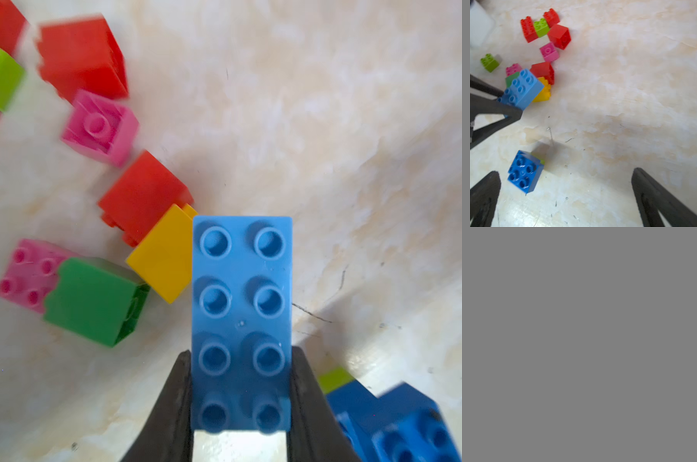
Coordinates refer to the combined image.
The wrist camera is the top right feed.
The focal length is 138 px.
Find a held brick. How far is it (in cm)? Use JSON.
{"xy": [523, 88], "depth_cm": 18.2}
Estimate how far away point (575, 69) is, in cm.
28.4
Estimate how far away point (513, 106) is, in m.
0.18
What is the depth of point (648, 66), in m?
0.25
